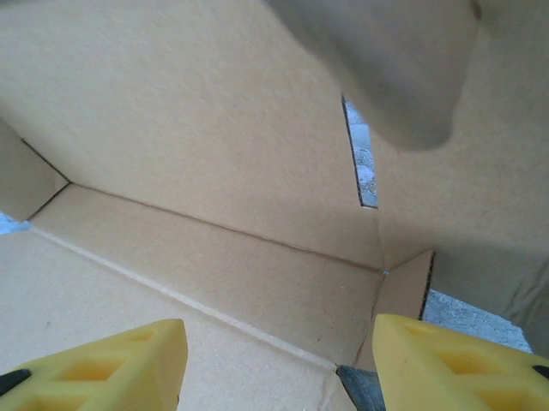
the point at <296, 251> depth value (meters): 0.21
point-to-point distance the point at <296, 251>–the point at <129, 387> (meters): 0.16
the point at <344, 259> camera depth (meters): 0.20
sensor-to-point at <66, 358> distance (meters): 0.07
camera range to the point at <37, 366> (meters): 0.07
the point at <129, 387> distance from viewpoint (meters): 0.06
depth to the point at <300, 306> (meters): 0.20
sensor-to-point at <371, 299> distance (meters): 0.18
